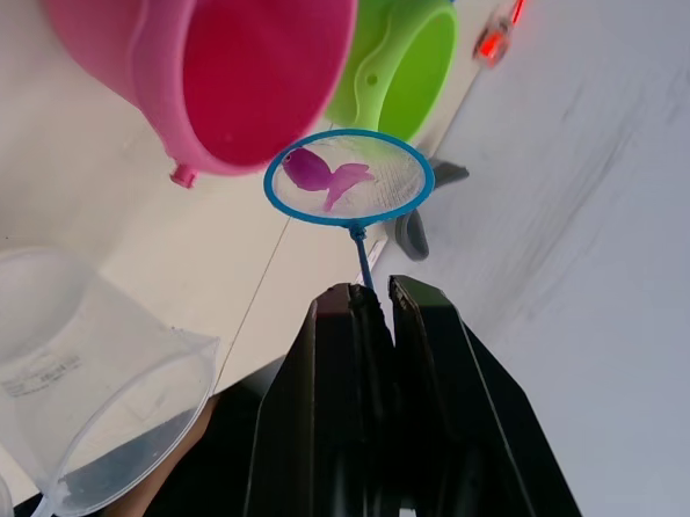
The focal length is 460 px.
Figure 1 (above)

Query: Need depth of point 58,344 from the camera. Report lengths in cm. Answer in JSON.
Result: {"estimate_cm": 23.3}
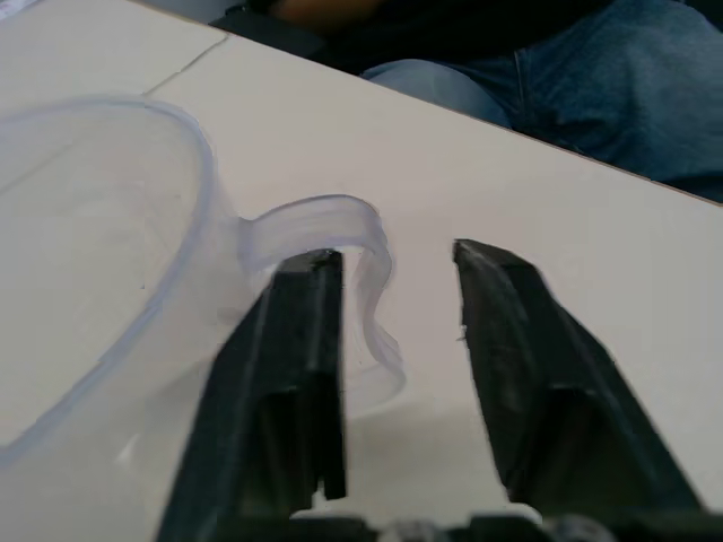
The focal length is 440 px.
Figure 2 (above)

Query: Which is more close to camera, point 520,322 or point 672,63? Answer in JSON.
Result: {"estimate": "point 520,322"}
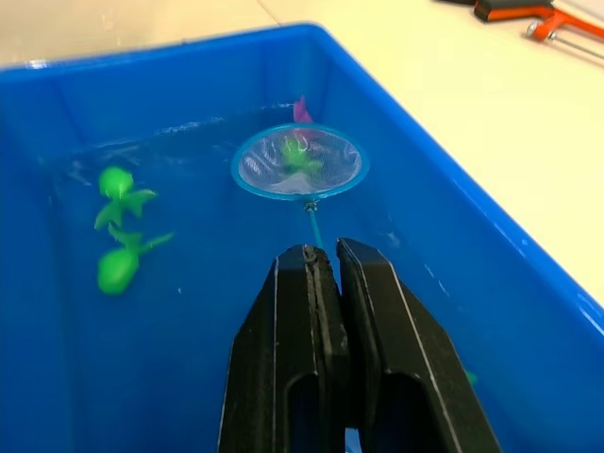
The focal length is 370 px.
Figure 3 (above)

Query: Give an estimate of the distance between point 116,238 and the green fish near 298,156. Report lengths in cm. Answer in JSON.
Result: {"estimate_cm": 10.6}
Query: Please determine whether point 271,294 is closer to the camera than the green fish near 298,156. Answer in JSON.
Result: {"estimate": true}
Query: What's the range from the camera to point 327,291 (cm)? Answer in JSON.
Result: {"estimate_cm": 6.9}
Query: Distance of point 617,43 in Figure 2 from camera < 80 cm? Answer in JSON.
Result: {"estimate": true}
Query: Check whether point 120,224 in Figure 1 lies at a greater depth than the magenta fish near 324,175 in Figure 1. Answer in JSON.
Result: {"estimate": true}
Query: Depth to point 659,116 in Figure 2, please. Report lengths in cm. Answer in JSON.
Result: {"estimate_cm": 48.1}
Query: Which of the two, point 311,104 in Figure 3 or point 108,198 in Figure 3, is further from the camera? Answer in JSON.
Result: {"estimate": "point 311,104 in Figure 3"}
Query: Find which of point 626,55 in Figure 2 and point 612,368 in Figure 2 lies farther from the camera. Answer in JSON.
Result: {"estimate": "point 626,55 in Figure 2"}
